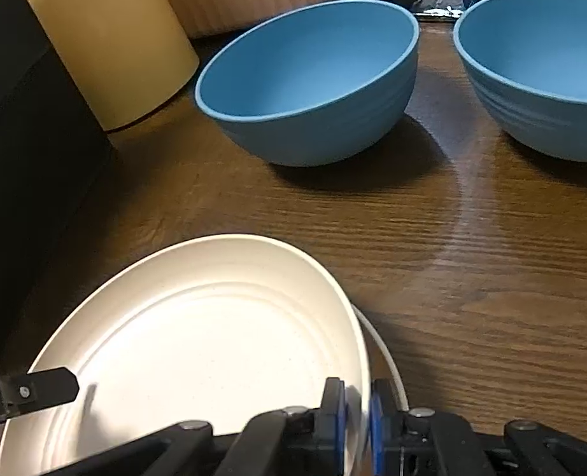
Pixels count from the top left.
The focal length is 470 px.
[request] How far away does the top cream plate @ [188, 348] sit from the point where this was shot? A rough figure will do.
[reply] ~8 inches
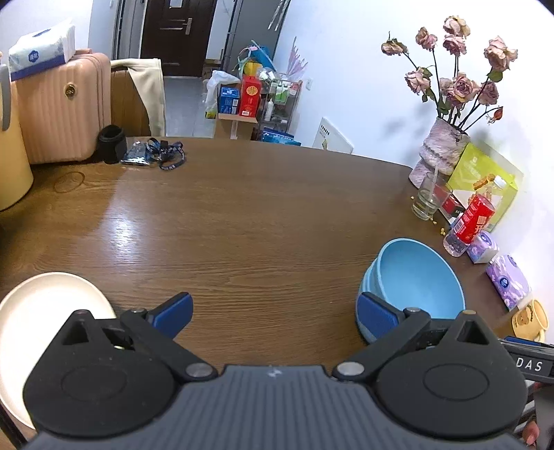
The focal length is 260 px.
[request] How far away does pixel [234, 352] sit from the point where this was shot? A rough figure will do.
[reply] ~11 inches
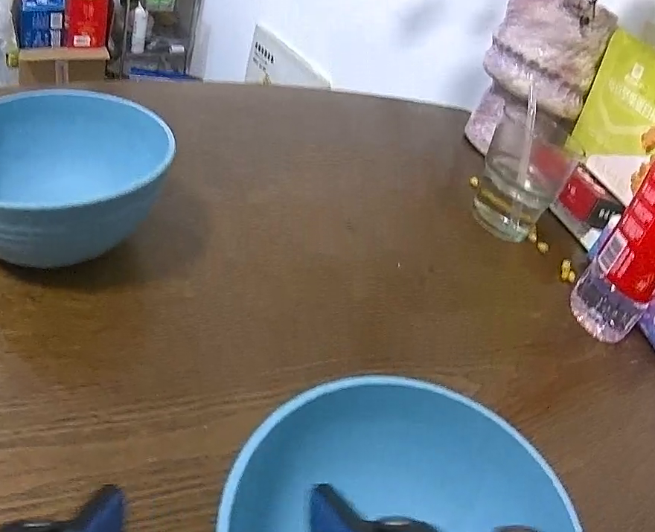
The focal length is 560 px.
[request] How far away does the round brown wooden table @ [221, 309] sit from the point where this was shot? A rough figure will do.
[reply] ~13 inches
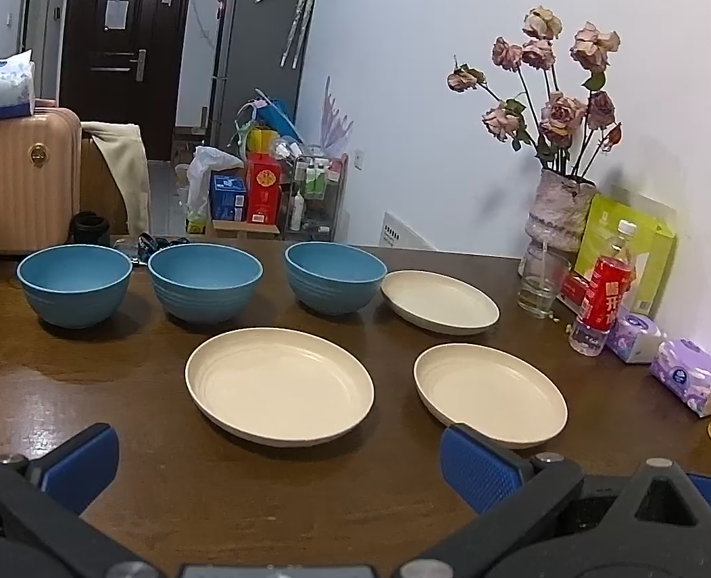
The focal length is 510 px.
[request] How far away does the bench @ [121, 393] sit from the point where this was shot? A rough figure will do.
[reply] ~19 inches
